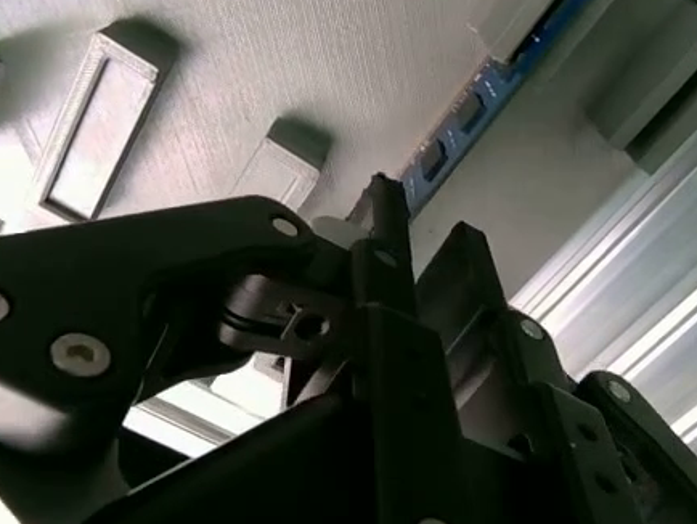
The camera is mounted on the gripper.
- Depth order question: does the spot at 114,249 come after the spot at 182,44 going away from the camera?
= no
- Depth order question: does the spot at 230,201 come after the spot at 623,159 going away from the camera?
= no
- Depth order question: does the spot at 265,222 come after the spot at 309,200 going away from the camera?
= no
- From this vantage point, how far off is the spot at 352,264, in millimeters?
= 119
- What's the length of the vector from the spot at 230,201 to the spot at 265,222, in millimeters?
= 8
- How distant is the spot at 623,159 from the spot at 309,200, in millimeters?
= 89
